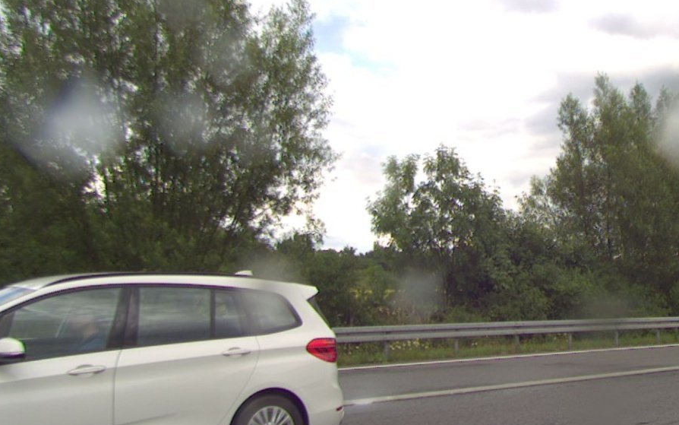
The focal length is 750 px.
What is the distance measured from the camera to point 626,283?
82.1 ft

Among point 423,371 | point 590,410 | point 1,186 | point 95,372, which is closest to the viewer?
point 95,372

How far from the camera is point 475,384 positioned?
11.6m

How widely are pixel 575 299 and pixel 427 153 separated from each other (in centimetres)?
684

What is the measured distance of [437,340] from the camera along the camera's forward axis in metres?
20.4

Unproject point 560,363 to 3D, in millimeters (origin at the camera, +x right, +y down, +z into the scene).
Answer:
(4418, 2900, 14519)

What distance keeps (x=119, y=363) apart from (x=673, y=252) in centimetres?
2445

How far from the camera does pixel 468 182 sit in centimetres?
2382

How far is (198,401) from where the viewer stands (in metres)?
5.90

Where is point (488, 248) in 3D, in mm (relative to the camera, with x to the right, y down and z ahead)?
(4862, 1093, 24101)

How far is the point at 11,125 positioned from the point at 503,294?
13.9 meters

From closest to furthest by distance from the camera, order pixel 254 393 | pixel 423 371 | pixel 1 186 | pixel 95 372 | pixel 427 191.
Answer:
pixel 95 372, pixel 254 393, pixel 423 371, pixel 1 186, pixel 427 191

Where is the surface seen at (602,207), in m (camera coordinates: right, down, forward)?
(9.90, -0.23, 27.45)

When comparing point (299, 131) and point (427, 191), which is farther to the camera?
point (427, 191)

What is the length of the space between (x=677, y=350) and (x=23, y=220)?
15.2 meters

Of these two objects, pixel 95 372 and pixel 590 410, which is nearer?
pixel 95 372

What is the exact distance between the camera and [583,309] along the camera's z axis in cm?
2248

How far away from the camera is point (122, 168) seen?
57.0 ft

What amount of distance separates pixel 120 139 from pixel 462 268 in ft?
37.6

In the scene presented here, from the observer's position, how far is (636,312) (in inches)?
947

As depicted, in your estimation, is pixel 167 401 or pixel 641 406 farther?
pixel 641 406

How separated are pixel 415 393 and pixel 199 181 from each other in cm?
871

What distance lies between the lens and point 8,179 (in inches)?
578
